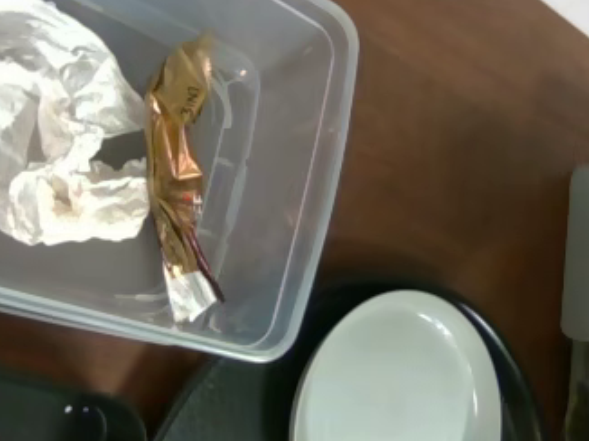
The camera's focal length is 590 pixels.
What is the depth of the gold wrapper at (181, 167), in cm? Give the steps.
Physical size ≈ 15.2 cm
Edge pixels: (177, 49), (188, 320)
Apparent size = √((188 - 177)² + (320 - 49)²) = 271 px
Depth = focal length · physical size / apparent size = 590 · 15.2 / 271 = 33.1 cm
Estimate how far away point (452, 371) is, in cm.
45.1
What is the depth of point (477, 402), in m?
0.455
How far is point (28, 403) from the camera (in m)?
0.303
